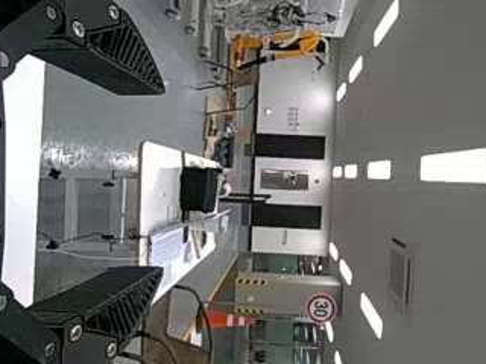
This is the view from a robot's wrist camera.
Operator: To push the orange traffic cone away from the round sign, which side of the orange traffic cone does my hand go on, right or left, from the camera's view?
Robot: right
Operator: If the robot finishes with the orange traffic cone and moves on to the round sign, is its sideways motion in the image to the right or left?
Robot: right
